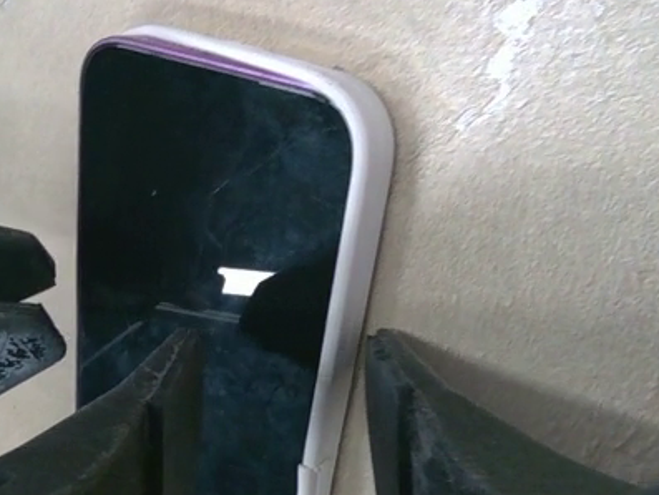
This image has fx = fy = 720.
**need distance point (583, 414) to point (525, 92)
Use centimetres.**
5.7 cm.

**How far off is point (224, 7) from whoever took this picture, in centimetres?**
15.4 cm.

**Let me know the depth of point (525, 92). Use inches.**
4.8 in.

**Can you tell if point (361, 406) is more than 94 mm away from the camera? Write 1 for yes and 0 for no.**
1

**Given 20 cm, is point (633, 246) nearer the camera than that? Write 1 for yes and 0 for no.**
1

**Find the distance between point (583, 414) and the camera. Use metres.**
0.129 m.

